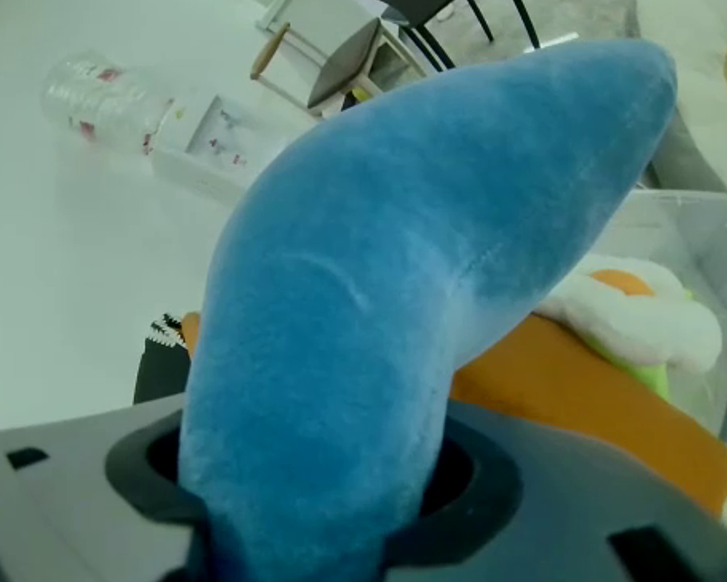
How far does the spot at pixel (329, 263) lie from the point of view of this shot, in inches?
2.6 inches
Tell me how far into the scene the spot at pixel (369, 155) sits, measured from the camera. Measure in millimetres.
70 millimetres
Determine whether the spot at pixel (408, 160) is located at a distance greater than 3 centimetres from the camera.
Yep
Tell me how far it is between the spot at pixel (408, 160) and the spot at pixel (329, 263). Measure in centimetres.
4.1 centimetres
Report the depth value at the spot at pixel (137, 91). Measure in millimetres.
377 millimetres
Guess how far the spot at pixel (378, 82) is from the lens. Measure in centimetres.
109.2 centimetres
